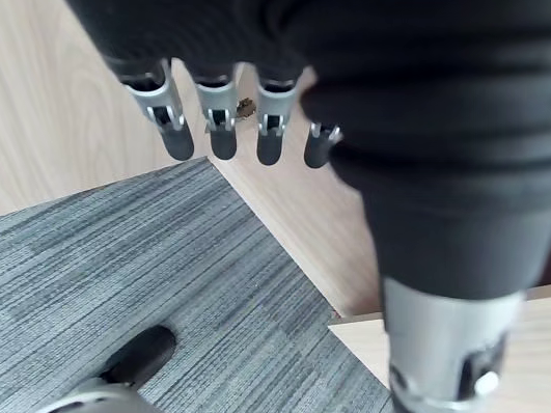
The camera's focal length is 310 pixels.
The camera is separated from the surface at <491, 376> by 2.6 inches.
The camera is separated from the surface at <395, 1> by 1.5 inches.
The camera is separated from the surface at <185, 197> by 24.4 inches.
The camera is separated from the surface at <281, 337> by 23.1 inches.
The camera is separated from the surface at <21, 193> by 16.4 inches.
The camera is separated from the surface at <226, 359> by 21.2 inches.
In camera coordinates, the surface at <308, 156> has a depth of 5.7 inches.
